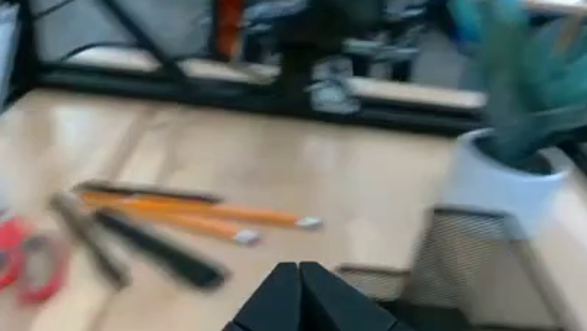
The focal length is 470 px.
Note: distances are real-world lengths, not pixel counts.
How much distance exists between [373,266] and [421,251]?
0.10m

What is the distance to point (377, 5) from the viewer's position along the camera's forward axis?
42.5cm

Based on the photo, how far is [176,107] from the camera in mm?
626

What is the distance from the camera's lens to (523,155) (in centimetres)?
46.2

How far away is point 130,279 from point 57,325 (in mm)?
65

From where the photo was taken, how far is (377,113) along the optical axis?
2.130ft

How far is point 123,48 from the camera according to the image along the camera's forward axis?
28.79 inches

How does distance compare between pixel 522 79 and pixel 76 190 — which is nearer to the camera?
pixel 522 79

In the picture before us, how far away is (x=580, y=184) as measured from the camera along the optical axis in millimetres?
593

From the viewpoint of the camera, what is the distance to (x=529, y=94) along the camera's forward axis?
41.4 centimetres

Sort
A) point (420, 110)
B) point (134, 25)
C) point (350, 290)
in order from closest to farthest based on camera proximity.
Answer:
point (350, 290)
point (134, 25)
point (420, 110)

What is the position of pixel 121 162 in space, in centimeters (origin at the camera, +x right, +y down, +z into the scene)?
(-18.6, -0.3, 49.7)

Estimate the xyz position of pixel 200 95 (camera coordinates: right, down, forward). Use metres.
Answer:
(-0.126, -0.093, 0.631)

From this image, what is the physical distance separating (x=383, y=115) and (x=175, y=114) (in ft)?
0.90

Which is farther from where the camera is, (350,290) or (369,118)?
(369,118)

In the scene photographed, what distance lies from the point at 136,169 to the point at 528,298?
1.234 ft

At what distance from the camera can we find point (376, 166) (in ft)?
1.84

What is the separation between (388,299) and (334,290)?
29.5 cm

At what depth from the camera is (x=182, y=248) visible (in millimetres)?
398

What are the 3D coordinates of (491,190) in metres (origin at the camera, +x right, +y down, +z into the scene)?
(0.182, 0.024, 0.454)

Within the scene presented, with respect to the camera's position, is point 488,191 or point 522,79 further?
point 488,191

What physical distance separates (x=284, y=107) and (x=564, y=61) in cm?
32.5

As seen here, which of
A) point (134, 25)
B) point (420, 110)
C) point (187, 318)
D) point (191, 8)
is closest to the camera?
point (187, 318)
